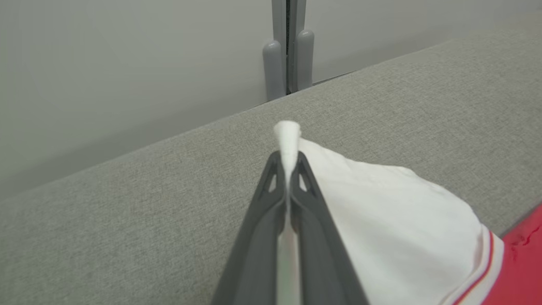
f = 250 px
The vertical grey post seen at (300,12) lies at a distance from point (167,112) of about 31.8 centimeters.
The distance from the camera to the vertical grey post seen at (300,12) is 44.0 centimeters.
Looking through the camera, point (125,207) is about 21.2 centimeters away.
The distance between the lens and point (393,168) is 18.4 centimeters.
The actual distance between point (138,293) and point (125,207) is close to 6.9 centimeters.
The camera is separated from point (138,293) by 17.3 centimeters.
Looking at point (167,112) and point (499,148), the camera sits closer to point (499,148).
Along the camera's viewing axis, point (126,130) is 50.5 centimeters out.
